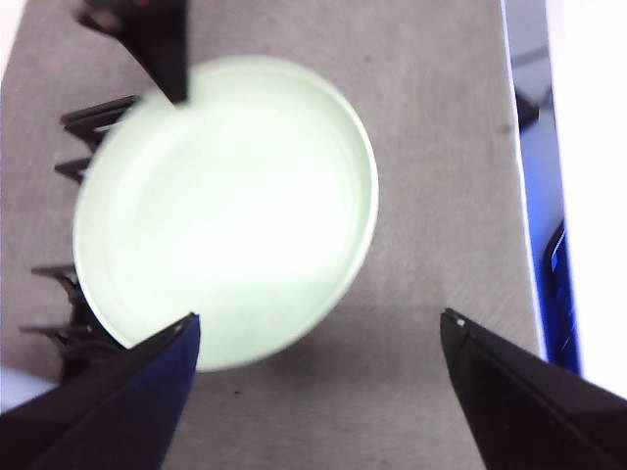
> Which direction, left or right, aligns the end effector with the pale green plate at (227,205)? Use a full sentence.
Relative to my fingers, the pale green plate at (227,205) is on my left.
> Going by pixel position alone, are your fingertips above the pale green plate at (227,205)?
No.
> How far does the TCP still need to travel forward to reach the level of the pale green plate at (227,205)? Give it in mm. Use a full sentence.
The axial distance from the jaws to the pale green plate at (227,205) is 164 mm.
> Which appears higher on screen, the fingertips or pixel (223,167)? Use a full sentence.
In the photo, pixel (223,167) appears higher than the fingertips.
